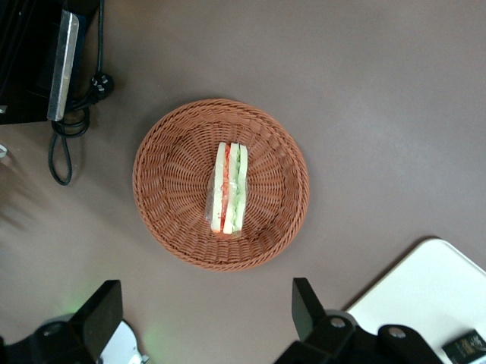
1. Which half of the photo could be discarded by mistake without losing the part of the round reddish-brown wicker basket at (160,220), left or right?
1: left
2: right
2
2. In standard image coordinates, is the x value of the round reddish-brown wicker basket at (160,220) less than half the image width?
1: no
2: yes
2
